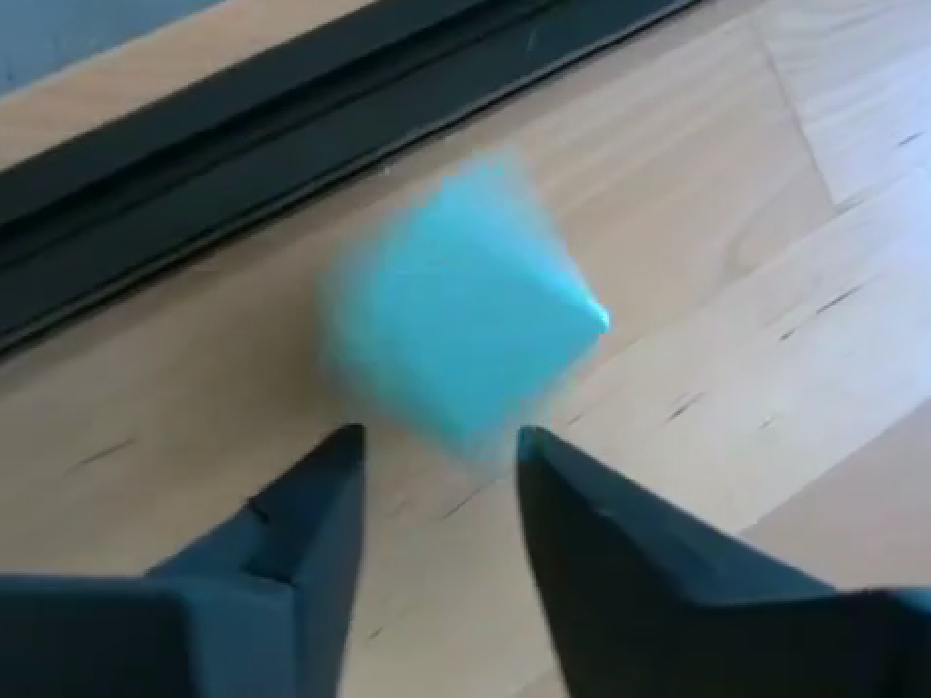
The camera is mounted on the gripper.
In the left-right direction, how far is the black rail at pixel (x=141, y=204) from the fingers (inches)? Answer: Roughly 1.8 inches left.
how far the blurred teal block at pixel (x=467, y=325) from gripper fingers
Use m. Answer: 0.026 meters away.
